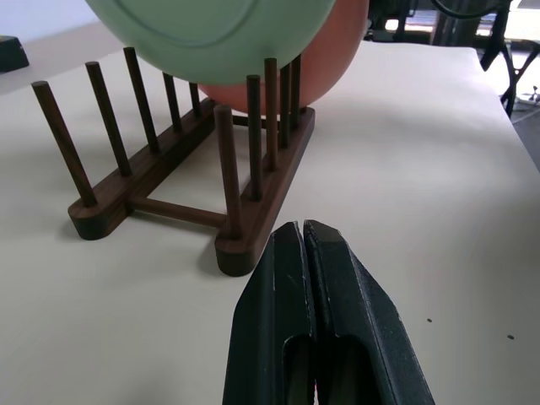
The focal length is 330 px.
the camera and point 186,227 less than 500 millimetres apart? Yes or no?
yes
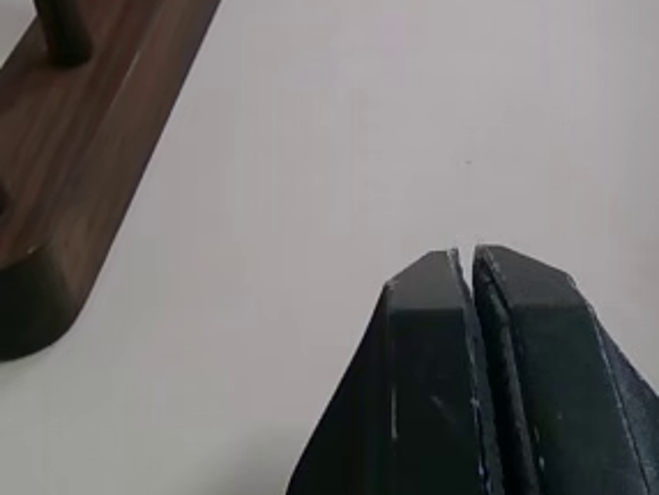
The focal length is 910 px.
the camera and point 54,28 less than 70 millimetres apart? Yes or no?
no
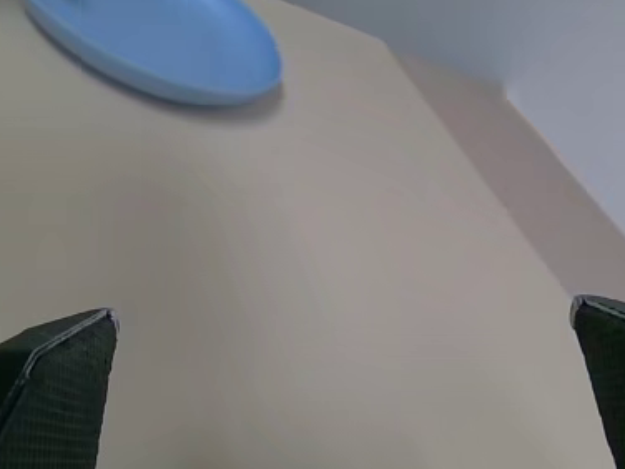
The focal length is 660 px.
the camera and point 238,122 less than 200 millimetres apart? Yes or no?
no
